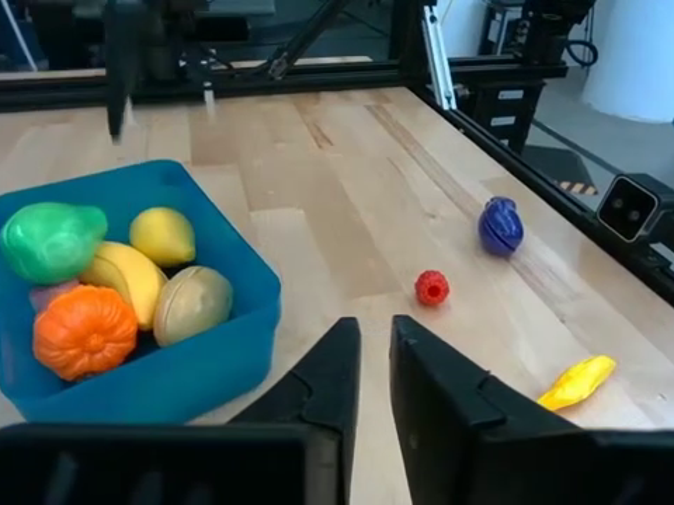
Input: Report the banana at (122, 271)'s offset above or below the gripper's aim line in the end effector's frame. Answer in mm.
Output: down: 48
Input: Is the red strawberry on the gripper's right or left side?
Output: right
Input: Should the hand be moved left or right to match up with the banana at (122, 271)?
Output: left
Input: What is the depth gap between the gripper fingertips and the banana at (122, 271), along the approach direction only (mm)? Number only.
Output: 163
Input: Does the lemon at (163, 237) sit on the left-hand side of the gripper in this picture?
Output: yes
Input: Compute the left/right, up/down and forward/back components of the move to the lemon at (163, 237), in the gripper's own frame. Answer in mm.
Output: left: 125, then down: 36, then forward: 193
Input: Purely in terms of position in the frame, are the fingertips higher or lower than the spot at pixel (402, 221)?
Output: lower
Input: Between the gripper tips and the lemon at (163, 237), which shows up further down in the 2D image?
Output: the gripper tips
